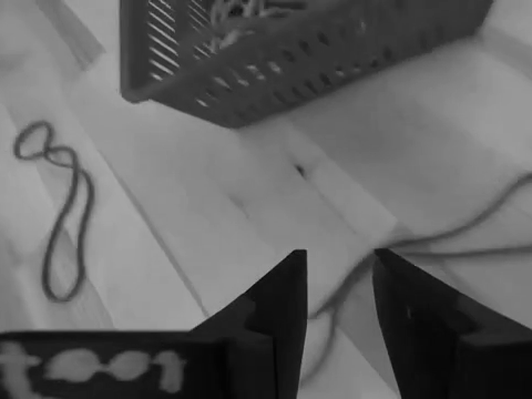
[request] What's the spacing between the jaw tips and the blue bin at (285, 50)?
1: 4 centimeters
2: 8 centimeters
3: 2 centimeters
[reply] 2
